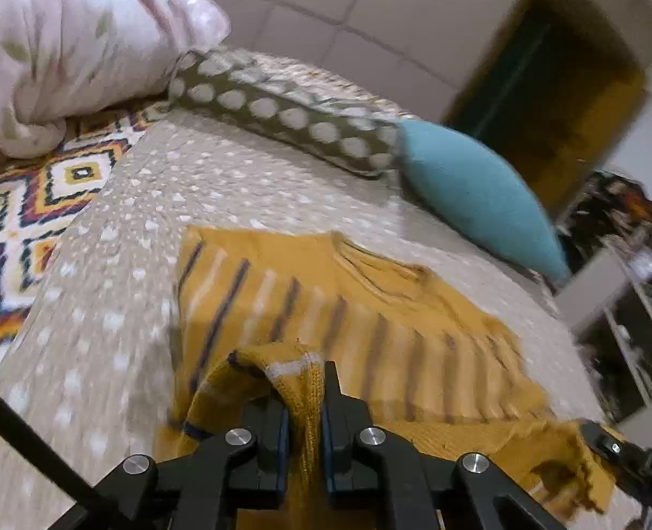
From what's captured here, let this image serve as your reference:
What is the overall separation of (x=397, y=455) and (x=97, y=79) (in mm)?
469

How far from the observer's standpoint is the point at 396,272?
1.285ft

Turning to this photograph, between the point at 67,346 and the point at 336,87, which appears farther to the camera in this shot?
the point at 336,87

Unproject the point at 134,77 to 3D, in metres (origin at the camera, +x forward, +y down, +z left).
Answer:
(0.366, -0.278, 0.271)

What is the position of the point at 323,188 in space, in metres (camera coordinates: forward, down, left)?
(0.483, -0.114, 0.003)

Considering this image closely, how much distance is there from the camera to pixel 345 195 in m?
0.50

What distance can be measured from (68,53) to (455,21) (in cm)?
212.1

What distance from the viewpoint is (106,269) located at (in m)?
0.23

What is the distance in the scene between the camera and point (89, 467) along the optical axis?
130 millimetres

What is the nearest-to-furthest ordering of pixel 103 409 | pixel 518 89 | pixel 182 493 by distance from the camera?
pixel 182 493 < pixel 103 409 < pixel 518 89

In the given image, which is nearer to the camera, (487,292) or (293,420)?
(293,420)

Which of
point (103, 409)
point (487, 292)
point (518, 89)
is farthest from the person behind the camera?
point (518, 89)

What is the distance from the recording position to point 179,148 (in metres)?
0.40

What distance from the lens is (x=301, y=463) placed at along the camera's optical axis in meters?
0.09

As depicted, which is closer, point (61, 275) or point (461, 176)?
point (61, 275)

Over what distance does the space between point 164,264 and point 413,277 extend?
11.07 inches

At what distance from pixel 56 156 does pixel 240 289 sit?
314mm

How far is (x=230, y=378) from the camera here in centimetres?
11.3

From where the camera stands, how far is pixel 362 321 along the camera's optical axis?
0.888 feet

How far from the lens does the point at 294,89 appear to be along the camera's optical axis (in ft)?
1.64

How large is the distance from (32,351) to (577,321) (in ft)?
6.79

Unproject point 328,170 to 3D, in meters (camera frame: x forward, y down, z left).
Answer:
(0.530, -0.154, -0.005)

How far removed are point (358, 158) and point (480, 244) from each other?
28.0 cm
